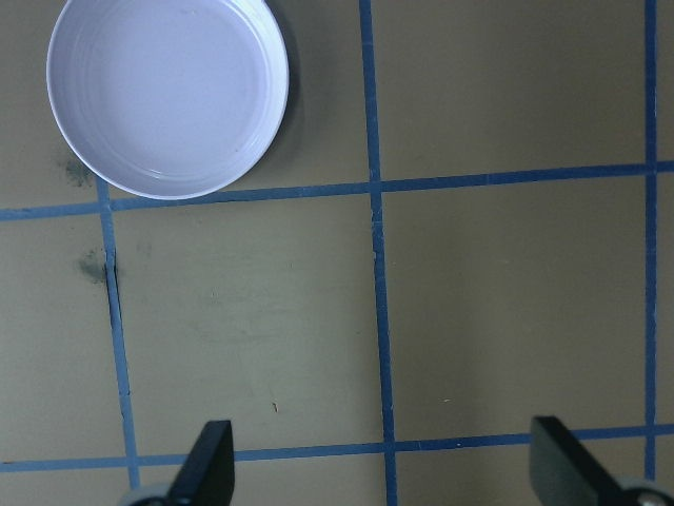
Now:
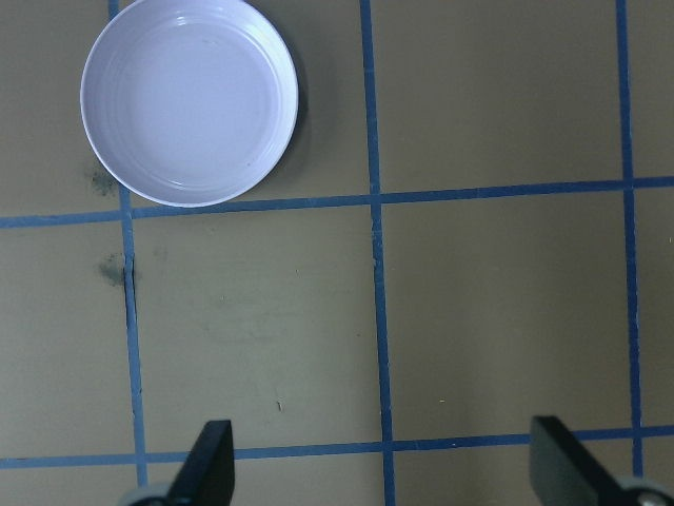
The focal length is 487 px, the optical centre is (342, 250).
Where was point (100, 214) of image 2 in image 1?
[77, 206]
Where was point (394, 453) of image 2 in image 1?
[396, 454]
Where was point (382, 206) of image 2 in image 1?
[383, 194]
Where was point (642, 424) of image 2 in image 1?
[657, 422]
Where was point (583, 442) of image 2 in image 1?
[591, 441]
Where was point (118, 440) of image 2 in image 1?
[108, 443]
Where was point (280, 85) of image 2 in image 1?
[269, 62]
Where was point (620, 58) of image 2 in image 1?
[647, 27]
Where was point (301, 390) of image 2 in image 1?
[298, 391]
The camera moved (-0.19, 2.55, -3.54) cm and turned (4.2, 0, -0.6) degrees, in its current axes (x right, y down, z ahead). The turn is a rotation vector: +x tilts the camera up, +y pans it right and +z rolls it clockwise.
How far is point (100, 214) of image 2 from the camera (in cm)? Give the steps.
Match in image 1: (77, 206)
Lens distortion: small
Corrected for the turn = (77, 206) rotated by (-4.2, 0, 0.6) degrees = (78, 239)
Parallax in y = 239 − 214 = 25 px
Pixels from centre = 239 − 250 = -11 px
Depth = (focal length × move down − pixels from centre × move ahead) ÷ parallax = (487 × 2.55 − (-11) × (-3.54)) ÷ 25 = (1241.85 − 38.94) ÷ 25 = 1202.91 ÷ 25 = 48.1 cm
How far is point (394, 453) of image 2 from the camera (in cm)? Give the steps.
Match in image 1: (396, 454)
Lens distortion: small
Corrected for the turn = (396, 454) rotated by (-4.2, 0, 0.6) degrees = (395, 498)
Parallax in y = 498 − 453 = 45 px
Pixels from centre = 498 − 250 = 248 px
Depth = (focal length × move down − pixels from centre × move ahead) ÷ parallax = (487 × 2.55 − 248 × (-3.54)) ÷ 45 = (1241.85 − (-877.92)) ÷ 45 = 2119.77 ÷ 45 = 47.1 cm
